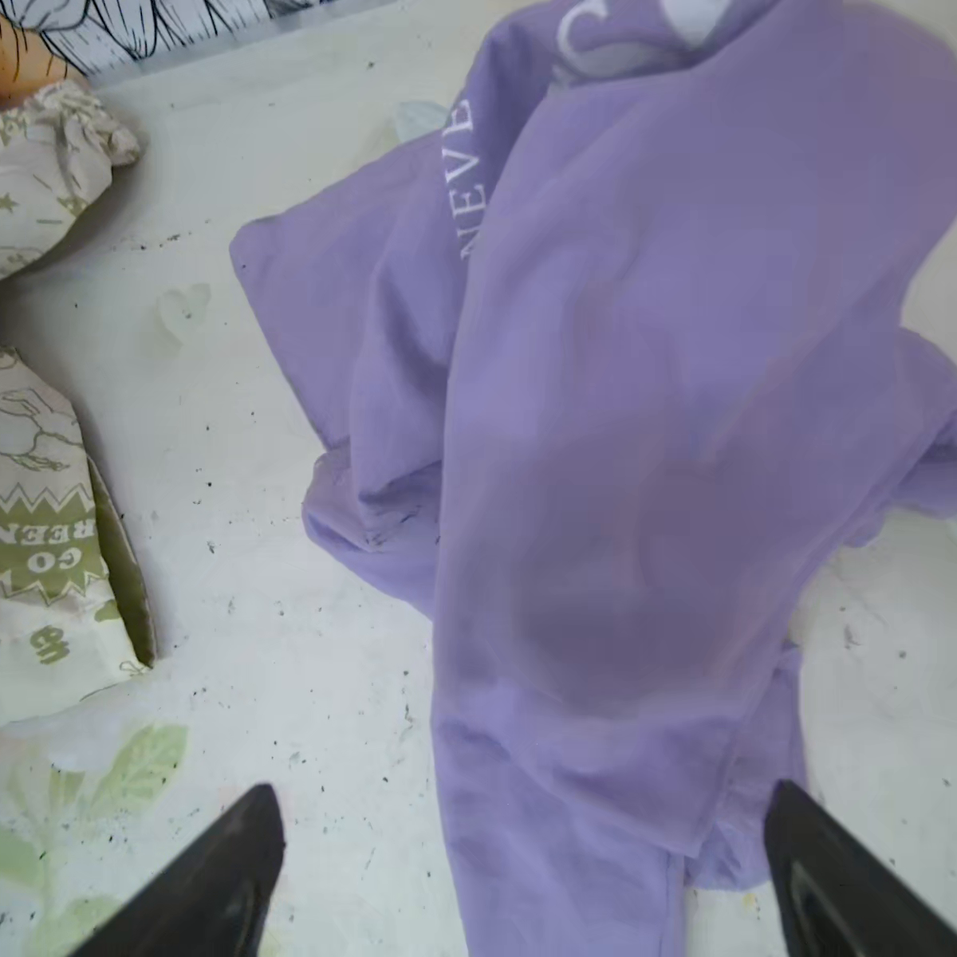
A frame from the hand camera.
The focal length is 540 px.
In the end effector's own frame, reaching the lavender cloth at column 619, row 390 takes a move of 2.5cm to the right, 5.2cm up and 6.6cm forward.
